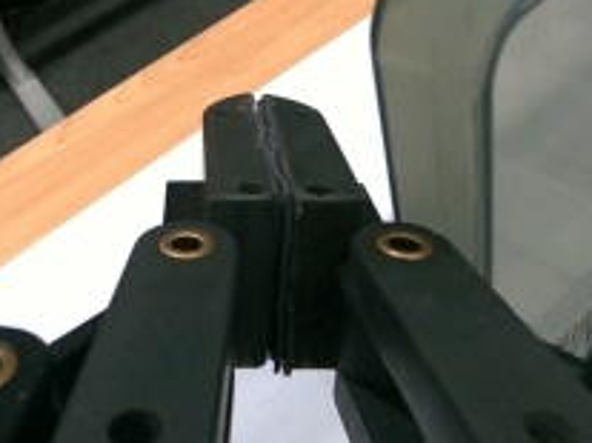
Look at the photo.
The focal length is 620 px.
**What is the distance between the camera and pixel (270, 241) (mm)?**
roughly 88mm

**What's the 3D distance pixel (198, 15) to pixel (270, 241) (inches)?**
roughly 65.3in

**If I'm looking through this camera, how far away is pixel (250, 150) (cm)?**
roughly 10.0cm

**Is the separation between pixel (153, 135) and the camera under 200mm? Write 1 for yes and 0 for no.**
0

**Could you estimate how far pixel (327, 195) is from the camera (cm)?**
roughly 8.7cm

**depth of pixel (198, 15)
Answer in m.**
roughly 1.627m

